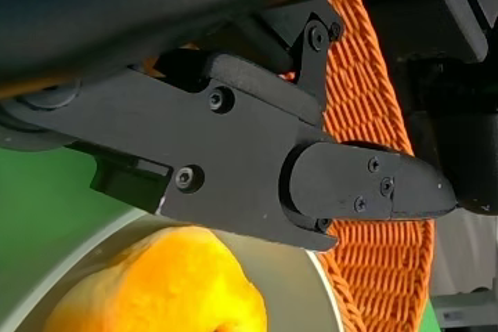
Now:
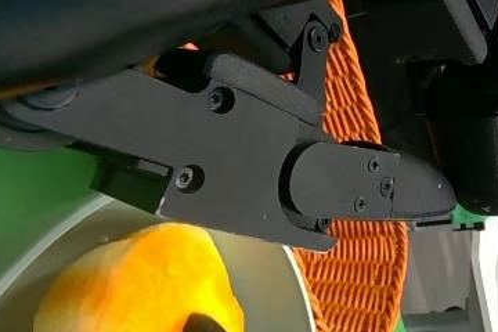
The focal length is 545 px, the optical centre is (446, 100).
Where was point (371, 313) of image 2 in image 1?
[400, 295]
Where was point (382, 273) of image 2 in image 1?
[409, 256]
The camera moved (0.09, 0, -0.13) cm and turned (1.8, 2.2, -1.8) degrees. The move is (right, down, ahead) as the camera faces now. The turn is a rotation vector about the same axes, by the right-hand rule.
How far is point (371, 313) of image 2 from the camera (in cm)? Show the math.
Same point in image 1: (400, 295)
Lens distortion: small
Corrected for the turn = (400, 295) rotated by (-1.8, -2.2, 1.8) degrees = (372, 314)
Parallax in x = 372 - 371 = 1 px, too small to triangulate
Depth ≈ 42.0 cm
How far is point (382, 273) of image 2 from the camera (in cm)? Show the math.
Same point in image 1: (409, 256)
Lens distortion: small
Corrected for the turn = (409, 256) rotated by (-1.8, -2.2, 1.8) degrees = (382, 274)
Parallax in y = 274 - 273 = 1 px, too small to triangulate
Depth ≈ 45.5 cm
